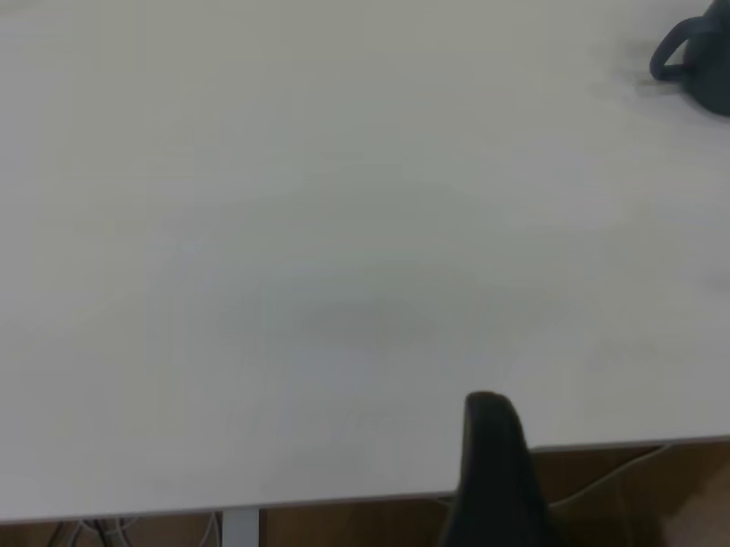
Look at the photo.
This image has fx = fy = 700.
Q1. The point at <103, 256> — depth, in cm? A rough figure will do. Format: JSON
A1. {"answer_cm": 52}

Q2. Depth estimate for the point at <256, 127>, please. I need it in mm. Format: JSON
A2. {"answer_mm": 574}

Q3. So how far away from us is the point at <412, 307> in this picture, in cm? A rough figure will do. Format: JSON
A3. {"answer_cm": 50}

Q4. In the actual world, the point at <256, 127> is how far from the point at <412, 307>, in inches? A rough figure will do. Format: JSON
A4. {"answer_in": 8}

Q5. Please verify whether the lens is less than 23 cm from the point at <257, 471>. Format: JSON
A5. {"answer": false}

